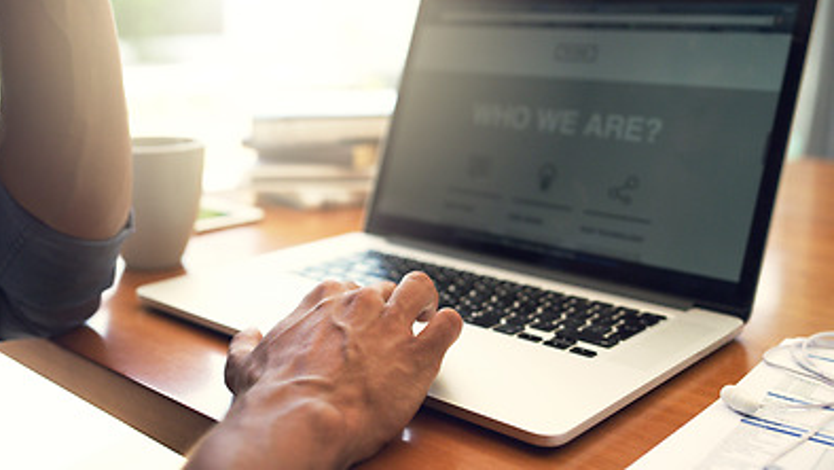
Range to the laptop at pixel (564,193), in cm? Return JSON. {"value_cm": 79}
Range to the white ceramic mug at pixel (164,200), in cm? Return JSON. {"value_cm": 81}
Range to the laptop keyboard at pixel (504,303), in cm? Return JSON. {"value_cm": 71}
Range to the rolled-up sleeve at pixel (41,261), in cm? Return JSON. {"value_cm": 71}
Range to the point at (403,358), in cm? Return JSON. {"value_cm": 59}
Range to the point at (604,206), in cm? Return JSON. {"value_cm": 77}
